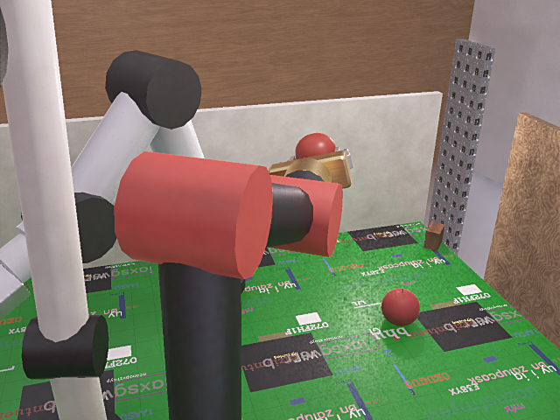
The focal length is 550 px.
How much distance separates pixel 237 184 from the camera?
44.5 centimetres

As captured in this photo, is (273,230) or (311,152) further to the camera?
(311,152)

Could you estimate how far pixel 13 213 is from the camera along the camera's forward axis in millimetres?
1145

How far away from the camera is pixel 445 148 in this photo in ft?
9.21

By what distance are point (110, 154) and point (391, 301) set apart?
1.890 ft

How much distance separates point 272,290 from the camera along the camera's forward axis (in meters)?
1.18

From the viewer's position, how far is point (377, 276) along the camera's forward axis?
4.031ft

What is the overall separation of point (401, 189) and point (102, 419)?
2.968 ft

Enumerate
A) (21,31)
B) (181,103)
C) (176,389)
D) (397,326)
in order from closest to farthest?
1. (176,389)
2. (21,31)
3. (181,103)
4. (397,326)

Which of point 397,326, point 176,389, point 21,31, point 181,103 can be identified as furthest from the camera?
point 397,326

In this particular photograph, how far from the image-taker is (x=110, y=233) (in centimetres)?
88.4

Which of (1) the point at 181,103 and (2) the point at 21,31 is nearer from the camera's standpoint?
(2) the point at 21,31

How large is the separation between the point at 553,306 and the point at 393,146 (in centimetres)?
57.5

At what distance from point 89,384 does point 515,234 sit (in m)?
1.18

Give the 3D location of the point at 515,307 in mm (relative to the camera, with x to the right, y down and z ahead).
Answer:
(654, 271, 1524)

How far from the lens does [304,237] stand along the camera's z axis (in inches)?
27.82

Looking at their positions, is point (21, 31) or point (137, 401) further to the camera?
point (137, 401)

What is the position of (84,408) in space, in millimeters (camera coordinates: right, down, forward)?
(-262, 266, 737)

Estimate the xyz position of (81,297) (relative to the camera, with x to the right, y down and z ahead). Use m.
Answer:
(-0.249, 0.111, 0.691)

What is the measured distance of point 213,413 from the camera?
21.37 inches

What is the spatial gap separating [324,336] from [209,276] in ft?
2.01

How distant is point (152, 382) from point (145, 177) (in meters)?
0.58

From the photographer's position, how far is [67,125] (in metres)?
1.10
